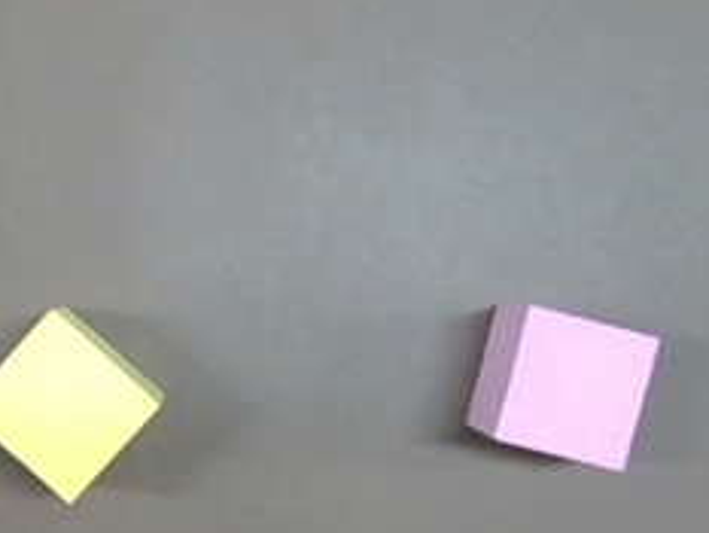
Using only one horizontal arrow key, which one, right or left, walks a crosshair from the loose pink block at (561, 385) onto the yellow block at (62, 406)? left
If the yellow block at (62, 406) were pushed directly toward the centre of the photo, which way would it move in the image, right or left? right
